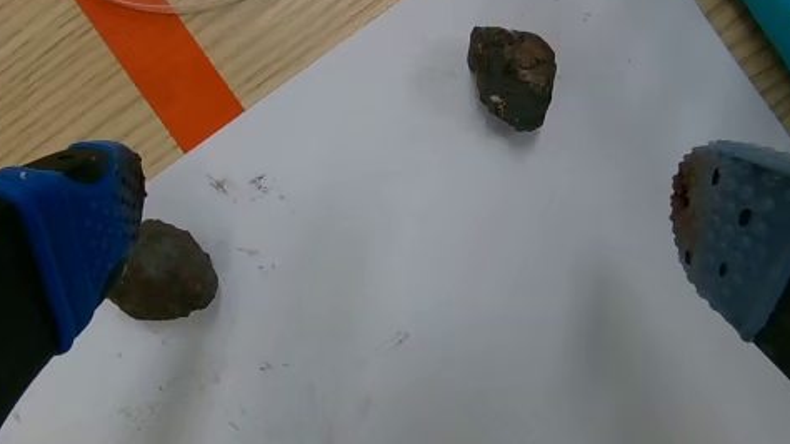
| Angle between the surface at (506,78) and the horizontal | 59 deg |
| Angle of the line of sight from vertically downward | 6 deg |
